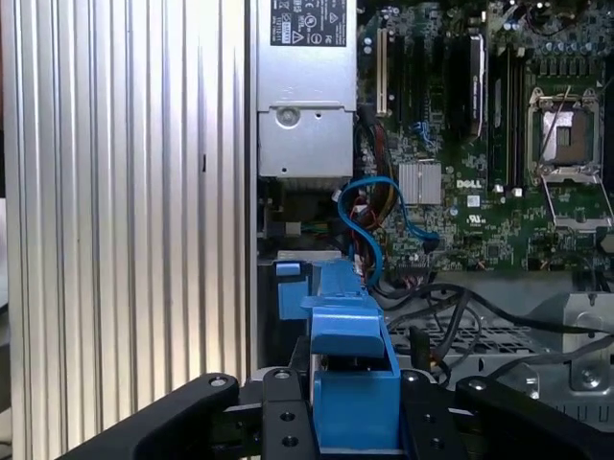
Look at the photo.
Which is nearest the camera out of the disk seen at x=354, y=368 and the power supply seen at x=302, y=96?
disk
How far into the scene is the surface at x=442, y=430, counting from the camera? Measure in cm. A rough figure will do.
9
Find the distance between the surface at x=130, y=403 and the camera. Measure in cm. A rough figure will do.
41
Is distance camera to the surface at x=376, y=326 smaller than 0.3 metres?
Yes.
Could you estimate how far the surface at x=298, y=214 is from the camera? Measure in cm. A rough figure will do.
39
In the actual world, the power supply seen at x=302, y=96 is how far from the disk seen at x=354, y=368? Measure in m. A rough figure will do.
0.19
